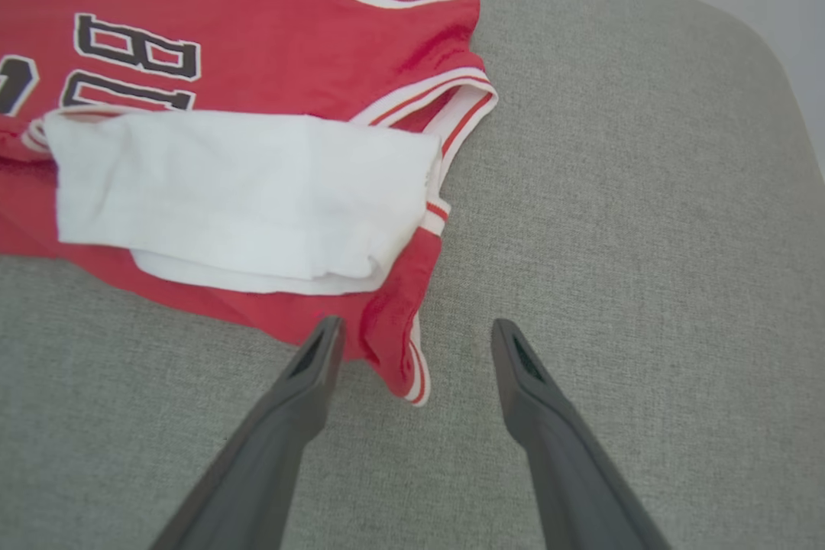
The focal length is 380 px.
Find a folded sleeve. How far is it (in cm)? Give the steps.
Pixel: (238, 190)
Edge pixels: (56, 194), (425, 210)
Size in the image = sqrt((425 - 56)^2 + (210 - 194)^2) = 369 px
Actual size ≈ 11.4 cm
Depth = focal length * actual size / size in the image = 380 * 11.4 / 369 = 11.7 cm
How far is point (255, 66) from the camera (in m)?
0.186
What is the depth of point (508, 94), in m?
0.208
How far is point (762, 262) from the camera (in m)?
0.204
